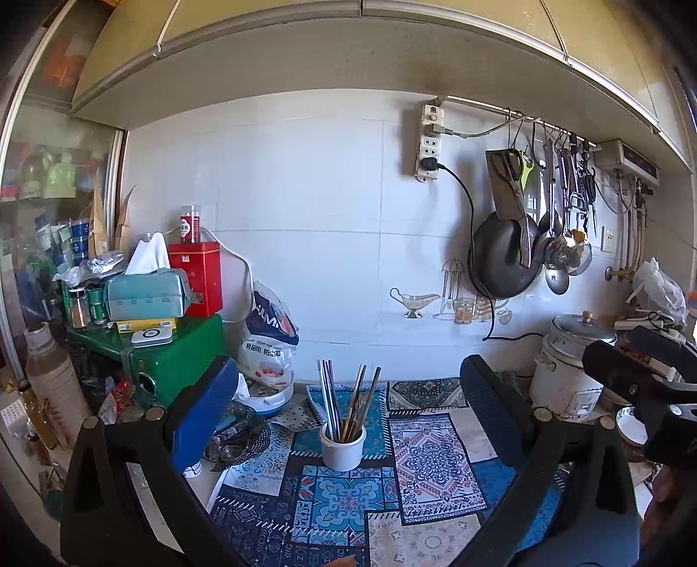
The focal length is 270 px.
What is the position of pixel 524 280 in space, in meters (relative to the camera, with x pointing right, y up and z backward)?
(0.451, 0.002, -0.583)

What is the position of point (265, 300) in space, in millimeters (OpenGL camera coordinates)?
(-190, -45, -593)

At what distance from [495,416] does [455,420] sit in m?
0.657

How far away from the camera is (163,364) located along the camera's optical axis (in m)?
0.398

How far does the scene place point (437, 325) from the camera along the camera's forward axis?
68.2 cm

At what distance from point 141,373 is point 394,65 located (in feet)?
2.652

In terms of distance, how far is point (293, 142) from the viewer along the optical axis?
60.2 centimetres

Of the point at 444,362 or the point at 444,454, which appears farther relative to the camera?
the point at 444,362

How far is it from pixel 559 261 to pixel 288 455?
2.728 feet

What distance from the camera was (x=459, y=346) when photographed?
0.691 meters

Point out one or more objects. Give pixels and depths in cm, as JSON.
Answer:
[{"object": "patterned mat", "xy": [348, 497], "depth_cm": 38.2}, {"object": "white cup", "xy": [342, 445], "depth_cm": 42.8}]

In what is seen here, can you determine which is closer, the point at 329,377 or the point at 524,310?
the point at 329,377

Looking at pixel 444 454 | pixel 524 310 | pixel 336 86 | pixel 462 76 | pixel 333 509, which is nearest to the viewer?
pixel 333 509

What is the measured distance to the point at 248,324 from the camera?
63.1 centimetres

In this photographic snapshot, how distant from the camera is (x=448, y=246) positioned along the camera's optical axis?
63.9 centimetres

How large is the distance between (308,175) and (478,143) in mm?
453

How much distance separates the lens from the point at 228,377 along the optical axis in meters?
0.105

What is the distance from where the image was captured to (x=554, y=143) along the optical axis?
0.503 metres
